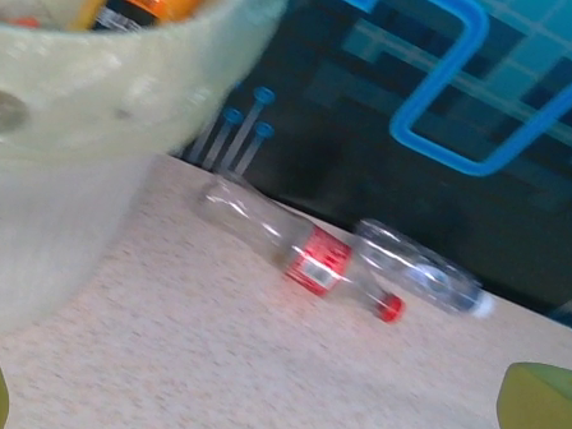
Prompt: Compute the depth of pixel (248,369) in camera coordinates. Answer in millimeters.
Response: 457 mm.

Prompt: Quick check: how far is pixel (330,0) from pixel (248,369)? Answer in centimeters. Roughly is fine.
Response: 34 cm.

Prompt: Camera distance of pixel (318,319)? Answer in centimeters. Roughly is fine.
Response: 53 cm.

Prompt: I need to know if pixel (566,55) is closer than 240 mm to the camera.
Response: No.

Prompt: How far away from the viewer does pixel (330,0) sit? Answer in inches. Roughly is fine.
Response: 17 in.

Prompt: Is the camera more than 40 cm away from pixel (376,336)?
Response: Yes.

